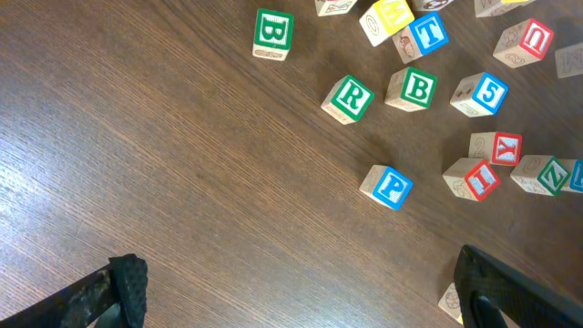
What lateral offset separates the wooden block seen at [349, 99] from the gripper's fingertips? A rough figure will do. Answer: Seen from the wrist camera, the wooden block seen at [349, 99] is offset from the fingertips by 50 mm right.
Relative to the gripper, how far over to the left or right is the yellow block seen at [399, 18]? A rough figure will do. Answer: Measured sideways from the fingers, the position of the yellow block seen at [399, 18] is 95 mm right.
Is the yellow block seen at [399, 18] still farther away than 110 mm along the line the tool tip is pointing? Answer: Yes
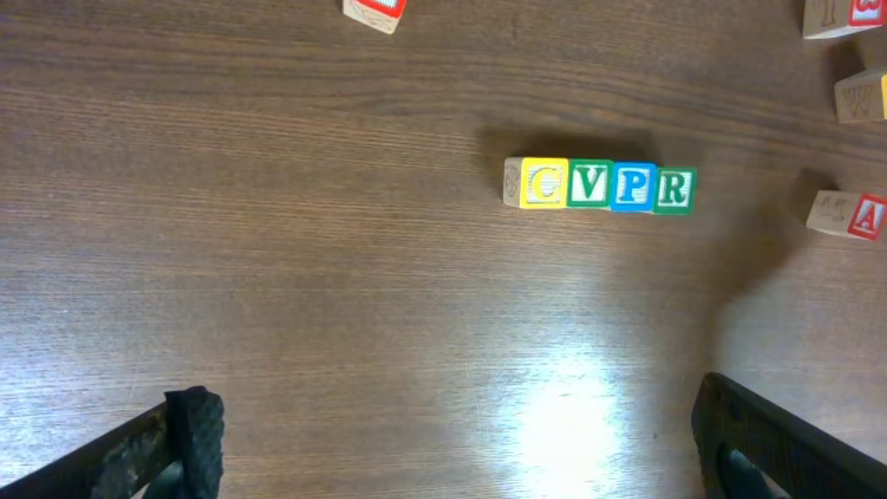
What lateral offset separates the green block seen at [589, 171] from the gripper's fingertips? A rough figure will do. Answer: Seen from the wrist camera, the green block seen at [589, 171] is offset from the fingertips by 89 mm right.
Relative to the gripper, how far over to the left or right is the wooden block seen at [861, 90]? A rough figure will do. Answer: Measured sideways from the fingers, the position of the wooden block seen at [861, 90] is 299 mm right.
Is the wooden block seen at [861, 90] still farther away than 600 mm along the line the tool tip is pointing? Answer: No
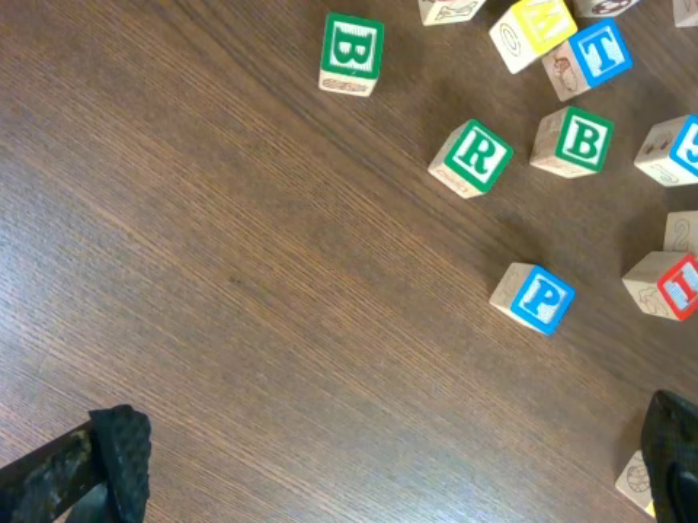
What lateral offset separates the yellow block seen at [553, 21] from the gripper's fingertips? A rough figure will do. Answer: Seen from the wrist camera, the yellow block seen at [553, 21] is offset from the fingertips by 95 mm right.
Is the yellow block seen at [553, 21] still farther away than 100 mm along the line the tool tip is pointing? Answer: Yes
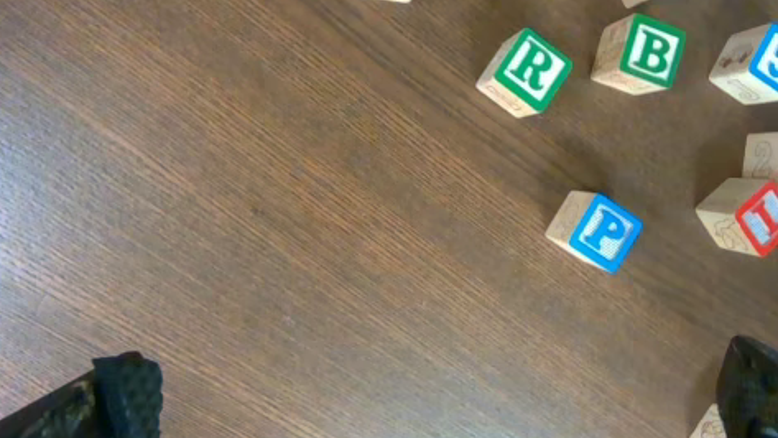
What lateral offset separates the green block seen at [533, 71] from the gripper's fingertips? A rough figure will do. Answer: Seen from the wrist camera, the green block seen at [533, 71] is offset from the fingertips by 53 mm right.
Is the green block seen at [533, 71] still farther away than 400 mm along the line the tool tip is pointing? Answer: No
